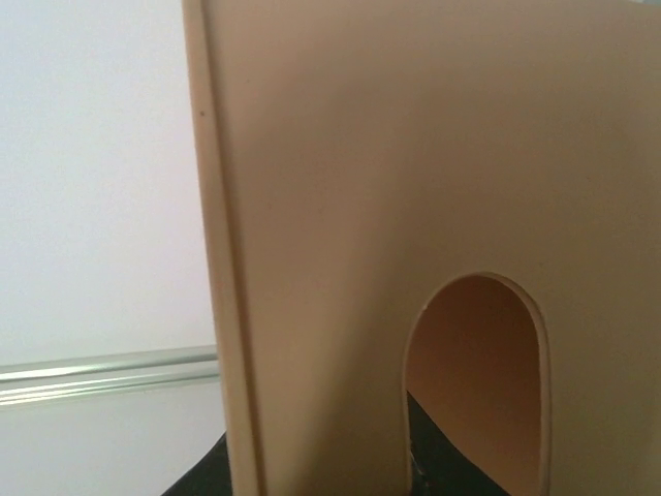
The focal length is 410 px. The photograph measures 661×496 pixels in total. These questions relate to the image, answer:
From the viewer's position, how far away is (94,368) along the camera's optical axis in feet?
1.343

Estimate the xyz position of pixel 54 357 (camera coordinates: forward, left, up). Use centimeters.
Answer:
(39.8, 27.3, -10.4)

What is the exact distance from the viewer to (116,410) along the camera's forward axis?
0.401 metres

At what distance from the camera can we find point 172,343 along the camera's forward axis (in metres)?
0.430

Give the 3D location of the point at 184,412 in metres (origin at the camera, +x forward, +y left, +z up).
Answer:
(0.413, 0.148, -0.164)

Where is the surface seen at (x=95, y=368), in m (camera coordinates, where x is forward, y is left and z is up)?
(0.410, 0.238, -0.118)

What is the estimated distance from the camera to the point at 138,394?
417 millimetres

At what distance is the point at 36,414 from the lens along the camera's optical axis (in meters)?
0.383

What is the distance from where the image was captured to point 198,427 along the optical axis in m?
0.405

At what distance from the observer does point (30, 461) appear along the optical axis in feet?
1.166

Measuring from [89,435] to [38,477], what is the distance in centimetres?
4.6

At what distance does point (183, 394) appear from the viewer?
42.7 centimetres

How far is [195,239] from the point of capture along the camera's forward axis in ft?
1.119

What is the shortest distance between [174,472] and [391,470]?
39.2cm
